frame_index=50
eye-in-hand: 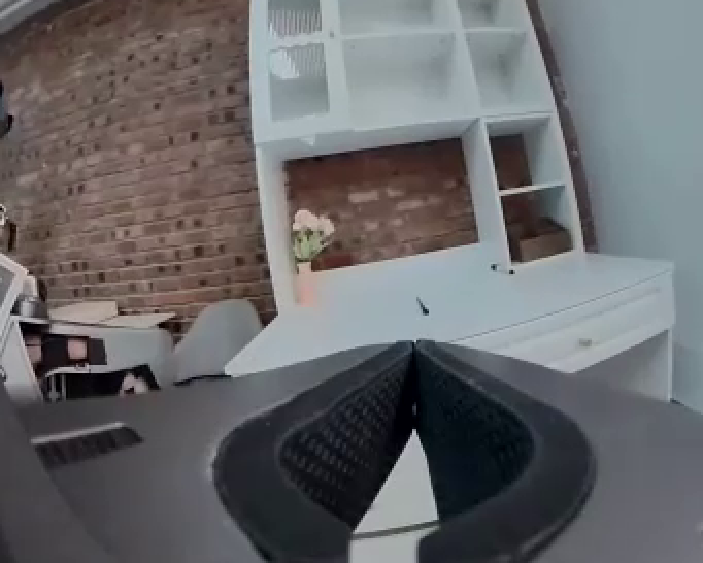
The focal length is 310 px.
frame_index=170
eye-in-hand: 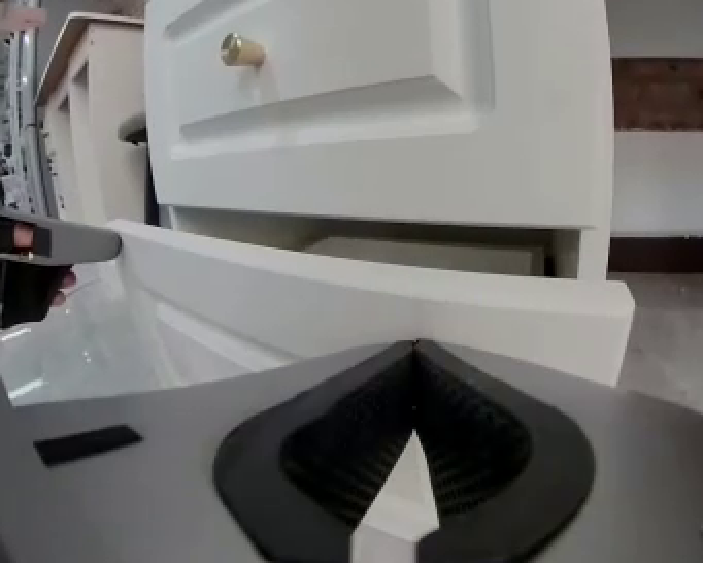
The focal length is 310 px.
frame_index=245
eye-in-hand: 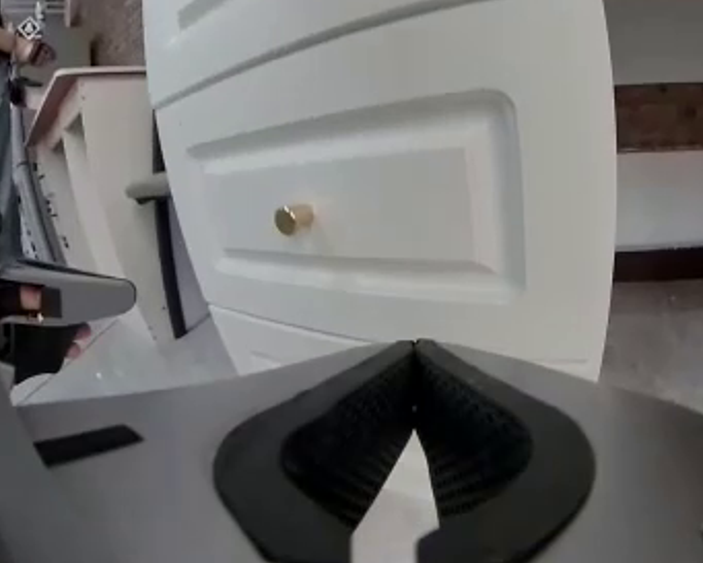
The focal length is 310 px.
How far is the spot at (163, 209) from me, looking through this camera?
82.7 centimeters

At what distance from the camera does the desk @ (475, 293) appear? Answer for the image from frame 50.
77.7 centimeters

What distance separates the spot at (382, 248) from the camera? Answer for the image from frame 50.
120.9 centimeters

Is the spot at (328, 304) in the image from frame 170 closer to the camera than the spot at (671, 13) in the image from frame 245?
yes

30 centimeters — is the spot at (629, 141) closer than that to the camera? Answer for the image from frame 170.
no

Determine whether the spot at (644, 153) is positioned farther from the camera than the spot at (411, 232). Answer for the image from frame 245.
yes

